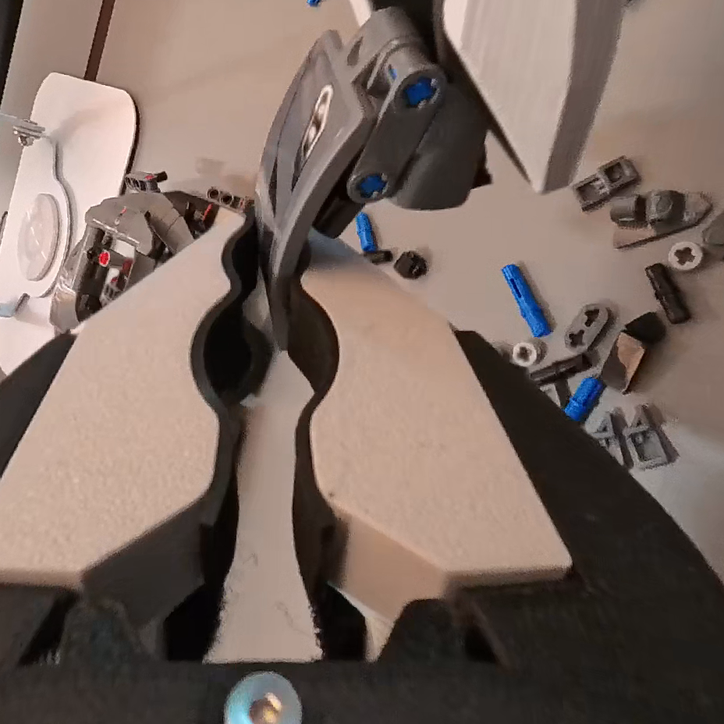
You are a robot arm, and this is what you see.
Which one is closer up, the point at (319, 171) or the point at (658, 434)?
=> point at (319, 171)
Depth estimate for the point at (188, 320), please. In mm, please. Digits only.
=> 94
How much distance separates the camera from the point at (458, 437)? In mm, please. Digits only.
=> 82
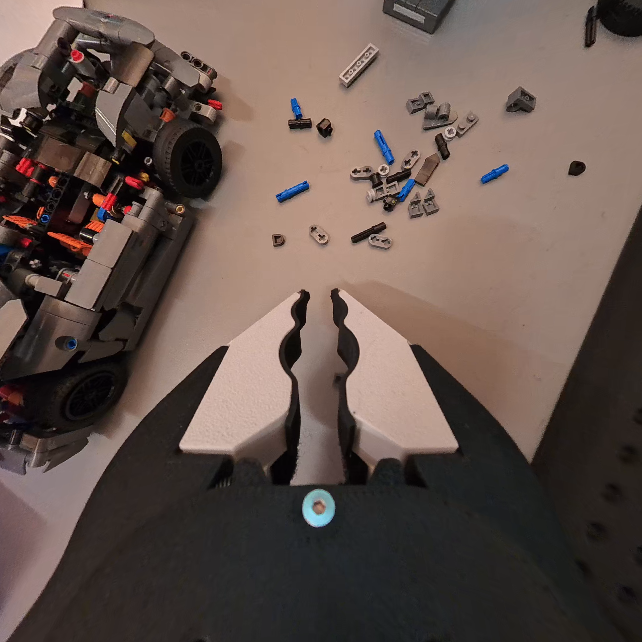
Which one is closer up, the point at (607, 392) or the point at (346, 609)?
=> point at (346, 609)
Depth estimate for the point at (182, 330), please. In mm, please. Digits only.
=> 187
How much distance separates the camera from the point at (434, 163)? In mm, please. Digits only.
=> 176
